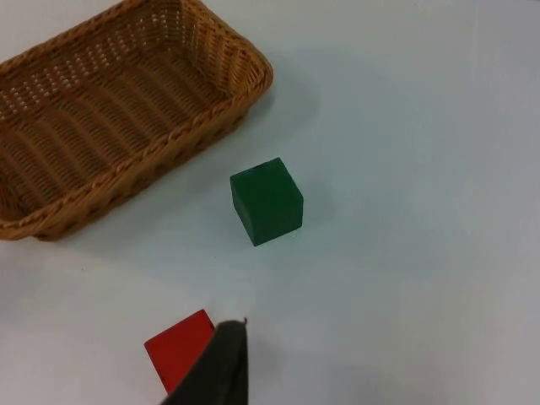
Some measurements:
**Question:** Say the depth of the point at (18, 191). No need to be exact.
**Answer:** 19 in

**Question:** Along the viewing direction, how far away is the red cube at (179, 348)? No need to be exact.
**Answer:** 14 in

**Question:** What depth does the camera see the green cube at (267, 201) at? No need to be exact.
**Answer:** 17 in

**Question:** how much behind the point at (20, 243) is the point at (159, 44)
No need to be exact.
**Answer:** 4 in

